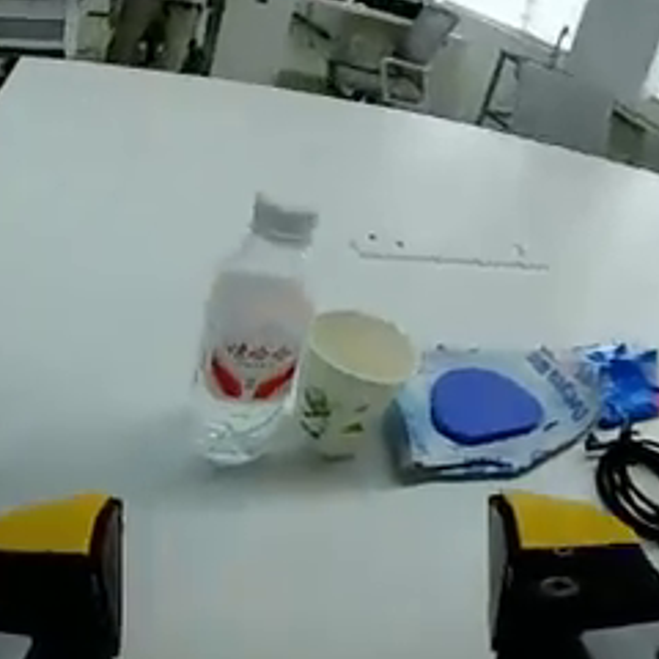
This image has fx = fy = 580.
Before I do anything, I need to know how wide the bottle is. approx. 5 cm
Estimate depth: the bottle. approx. 29 cm
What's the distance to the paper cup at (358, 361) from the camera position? approx. 35 cm
